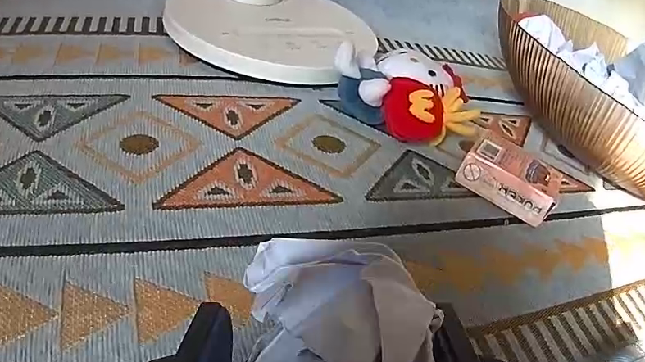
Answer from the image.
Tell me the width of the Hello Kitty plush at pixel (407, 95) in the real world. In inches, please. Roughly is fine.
3 inches
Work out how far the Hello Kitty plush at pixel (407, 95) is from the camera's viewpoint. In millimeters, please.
276 millimeters
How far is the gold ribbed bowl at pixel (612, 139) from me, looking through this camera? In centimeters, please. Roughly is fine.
28 centimeters
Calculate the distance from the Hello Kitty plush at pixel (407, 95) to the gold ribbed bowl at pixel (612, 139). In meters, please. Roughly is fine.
0.14 meters
